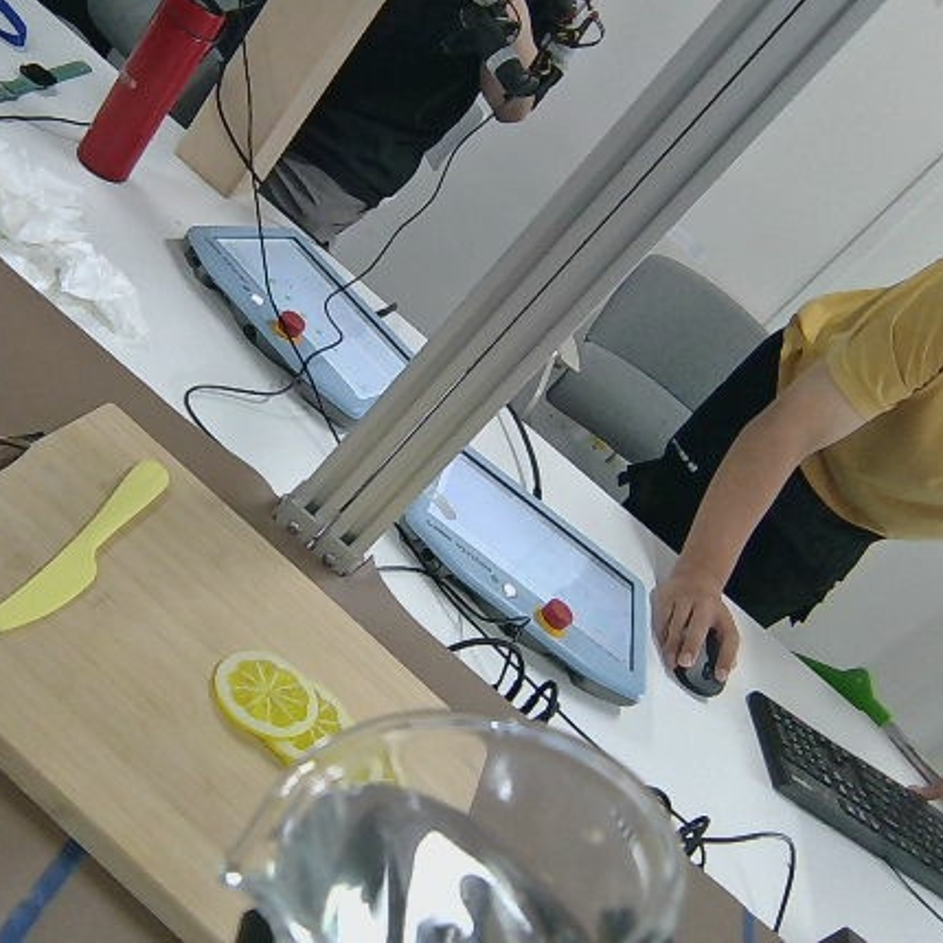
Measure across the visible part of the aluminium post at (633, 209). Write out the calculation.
Physical span ≈ 5.7 cm
Opposite edges: (584, 163), (661, 235)
Span in pixels = √((661 - 584)² + (235 - 163)²) = 105 px
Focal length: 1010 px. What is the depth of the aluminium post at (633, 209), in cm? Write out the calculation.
Depth = focal length × physical span / span in pixels = 1010 × 5.7 / 105 = 54.8 cm
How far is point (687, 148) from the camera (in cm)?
53.0
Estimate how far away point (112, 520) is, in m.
0.570
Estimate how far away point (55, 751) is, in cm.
45.2
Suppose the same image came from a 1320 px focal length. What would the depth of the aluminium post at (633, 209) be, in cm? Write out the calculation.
Depth = focal length × physical span / span in pixels = 1320 × 5.7 / 105 = 71.7 cm
